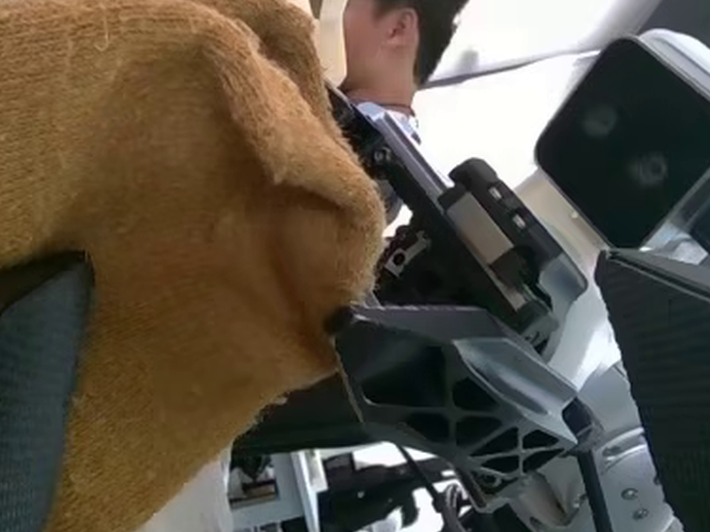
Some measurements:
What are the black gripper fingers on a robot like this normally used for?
Grasping and holding objects
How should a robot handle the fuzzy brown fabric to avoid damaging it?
Pinch a fold gently, without snagging threads
dist the person at x=398, y=4 to the point at x=514, y=413? [cm] Round it. Reply in plain English.
87 cm or so.
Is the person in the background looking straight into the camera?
No, the person's head is turned away from the camera.
The point at x=425, y=428 is how far from the camera? [cm] Round it. Reply in plain English.
Somewhere near 13 cm.
The point at x=561, y=237 is how far from the camera? [cm] Round it. Reply in plain English.
Looks like 20 cm.
the person at x=398, y=4 further than 70 cm from cam
True or false?
True
